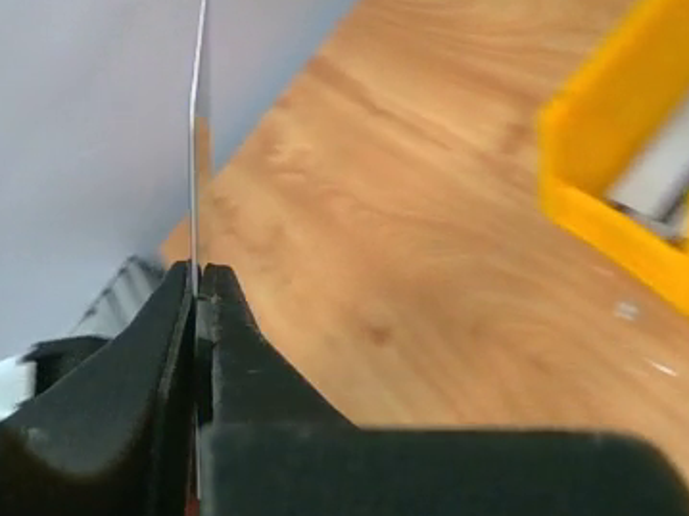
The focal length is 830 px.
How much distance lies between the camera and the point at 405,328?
0.57 metres

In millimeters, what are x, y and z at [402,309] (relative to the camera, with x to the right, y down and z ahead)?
(37, 34, 584)

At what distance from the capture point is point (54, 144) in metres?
0.80

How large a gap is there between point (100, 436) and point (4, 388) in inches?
20.69

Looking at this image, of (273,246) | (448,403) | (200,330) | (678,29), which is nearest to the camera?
(200,330)

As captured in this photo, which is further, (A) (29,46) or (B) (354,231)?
(A) (29,46)

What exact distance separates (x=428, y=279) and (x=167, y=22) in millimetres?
404

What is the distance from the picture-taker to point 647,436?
1.420 ft

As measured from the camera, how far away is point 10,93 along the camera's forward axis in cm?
76.2

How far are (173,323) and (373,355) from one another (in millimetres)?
478

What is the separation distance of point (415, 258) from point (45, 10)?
0.43 meters

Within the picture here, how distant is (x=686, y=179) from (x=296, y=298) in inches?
12.20

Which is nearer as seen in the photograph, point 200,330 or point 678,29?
point 200,330

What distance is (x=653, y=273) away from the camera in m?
0.43

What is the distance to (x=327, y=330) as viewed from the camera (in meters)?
0.62

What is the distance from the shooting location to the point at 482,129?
0.62 meters

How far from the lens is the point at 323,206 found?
707mm

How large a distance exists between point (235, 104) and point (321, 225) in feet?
0.78

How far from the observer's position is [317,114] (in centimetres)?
78.6

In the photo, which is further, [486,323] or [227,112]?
[227,112]

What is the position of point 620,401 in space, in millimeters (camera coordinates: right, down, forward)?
(138, 72, 450)

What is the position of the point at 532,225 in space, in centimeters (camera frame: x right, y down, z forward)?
(11.7, -2.2, 54.4)

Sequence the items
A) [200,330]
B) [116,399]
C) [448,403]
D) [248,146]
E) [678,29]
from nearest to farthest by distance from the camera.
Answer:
[116,399]
[200,330]
[678,29]
[448,403]
[248,146]
